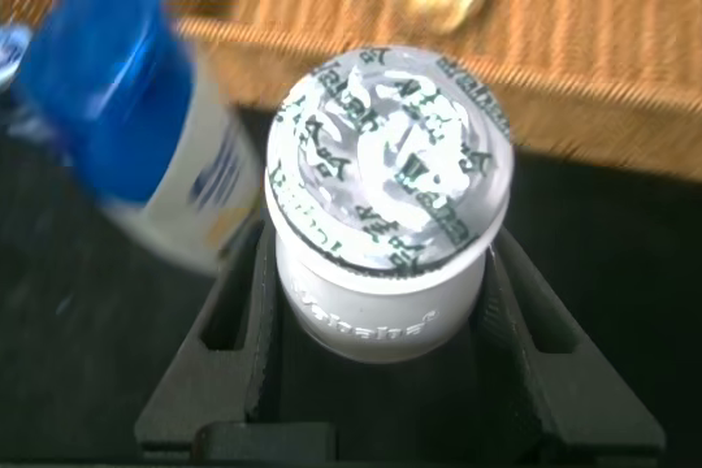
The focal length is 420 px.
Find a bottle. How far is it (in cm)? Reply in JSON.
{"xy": [116, 83], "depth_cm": 10.1}
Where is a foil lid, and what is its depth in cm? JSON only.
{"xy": [390, 150], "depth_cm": 7.2}
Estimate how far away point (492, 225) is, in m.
0.07
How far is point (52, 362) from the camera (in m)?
0.24
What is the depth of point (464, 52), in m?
0.27
